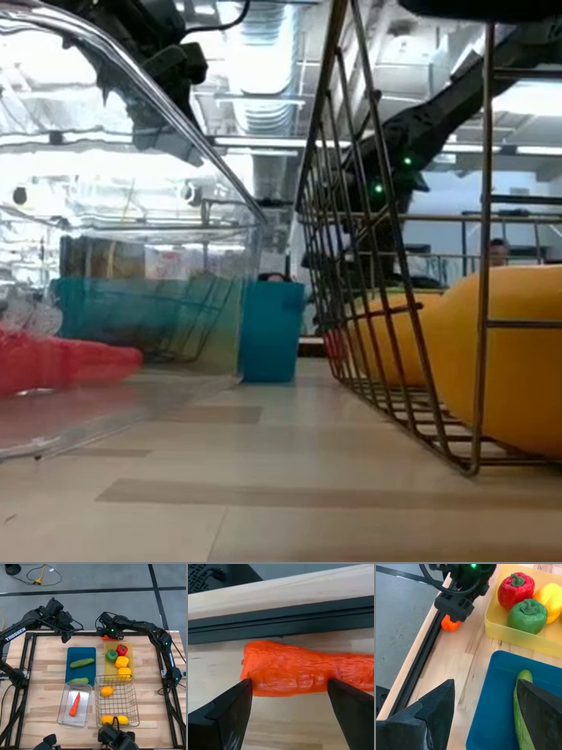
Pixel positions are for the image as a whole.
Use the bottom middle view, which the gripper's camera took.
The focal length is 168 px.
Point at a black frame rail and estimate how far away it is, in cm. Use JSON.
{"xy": [279, 615], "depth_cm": 12.1}
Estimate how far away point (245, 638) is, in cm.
12.8
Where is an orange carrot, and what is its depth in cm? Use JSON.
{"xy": [325, 673], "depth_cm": 10.8}
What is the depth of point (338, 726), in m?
0.137
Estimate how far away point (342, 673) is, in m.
0.108
